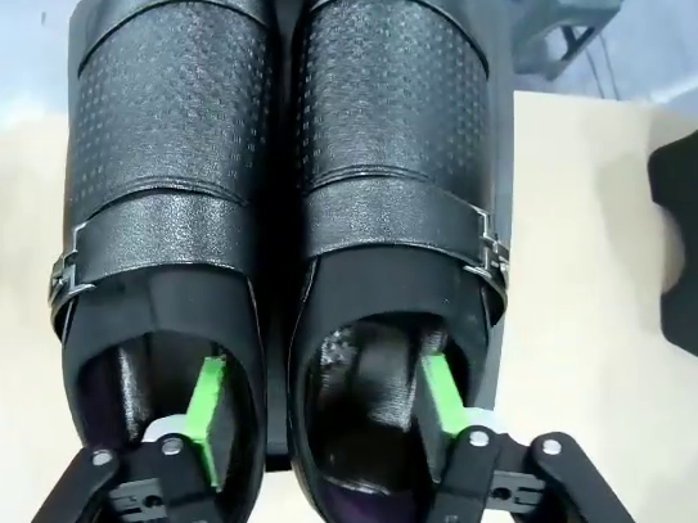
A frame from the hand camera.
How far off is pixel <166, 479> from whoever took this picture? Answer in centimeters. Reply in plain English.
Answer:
The estimated depth of pixel <166, 479> from the camera is 8.9 cm.
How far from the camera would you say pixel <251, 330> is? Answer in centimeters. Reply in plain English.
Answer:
The range from the camera to pixel <251, 330> is 12.5 cm.
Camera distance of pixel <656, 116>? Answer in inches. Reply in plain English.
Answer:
The estimated depth of pixel <656, 116> from the camera is 14.0 in.
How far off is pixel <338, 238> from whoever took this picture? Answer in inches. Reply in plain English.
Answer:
The camera sees pixel <338, 238> at a depth of 5.0 in.
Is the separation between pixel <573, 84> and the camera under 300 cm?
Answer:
Yes.
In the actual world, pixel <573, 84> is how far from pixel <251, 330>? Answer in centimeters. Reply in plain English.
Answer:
Pixel <573, 84> and pixel <251, 330> are 147.7 cm apart.
